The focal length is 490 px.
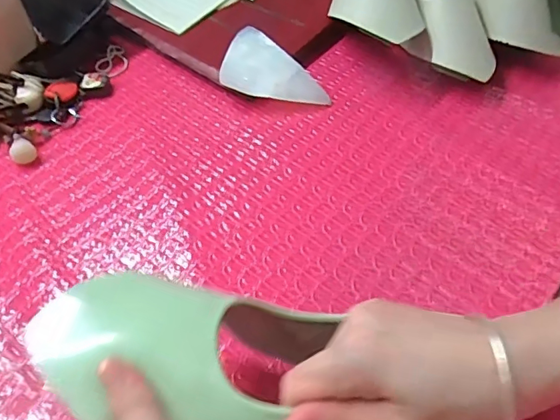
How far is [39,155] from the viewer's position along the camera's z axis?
465 mm

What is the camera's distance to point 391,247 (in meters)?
0.390

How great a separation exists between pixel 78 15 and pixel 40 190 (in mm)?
623

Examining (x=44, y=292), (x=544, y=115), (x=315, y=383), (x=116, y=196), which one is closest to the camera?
(x=315, y=383)

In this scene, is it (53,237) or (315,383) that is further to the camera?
(53,237)

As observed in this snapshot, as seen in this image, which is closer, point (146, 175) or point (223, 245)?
point (223, 245)

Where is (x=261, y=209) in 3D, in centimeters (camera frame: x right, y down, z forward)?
(-1.6, -0.1, 41.8)

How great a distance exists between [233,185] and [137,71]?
20.4 cm

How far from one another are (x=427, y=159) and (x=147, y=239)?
0.835 ft

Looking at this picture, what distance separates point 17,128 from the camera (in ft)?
1.561

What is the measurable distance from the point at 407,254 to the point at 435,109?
17.4 centimetres

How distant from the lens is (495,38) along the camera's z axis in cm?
50.7

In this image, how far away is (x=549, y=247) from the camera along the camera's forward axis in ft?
1.253

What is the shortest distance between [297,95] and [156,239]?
7.89 inches

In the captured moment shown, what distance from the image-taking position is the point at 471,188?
1.379 ft

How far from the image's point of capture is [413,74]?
1.705ft

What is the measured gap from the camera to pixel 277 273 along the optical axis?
37.9 cm

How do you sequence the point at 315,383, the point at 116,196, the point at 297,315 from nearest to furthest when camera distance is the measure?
the point at 315,383 → the point at 297,315 → the point at 116,196

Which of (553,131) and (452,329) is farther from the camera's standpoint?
(553,131)

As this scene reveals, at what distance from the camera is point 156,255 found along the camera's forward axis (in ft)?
1.285

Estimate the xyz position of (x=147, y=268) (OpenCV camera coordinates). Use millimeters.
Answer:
(-103, 46, 385)

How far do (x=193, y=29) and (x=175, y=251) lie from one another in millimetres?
281

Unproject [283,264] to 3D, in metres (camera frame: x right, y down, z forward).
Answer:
(0.002, 0.042, 0.383)
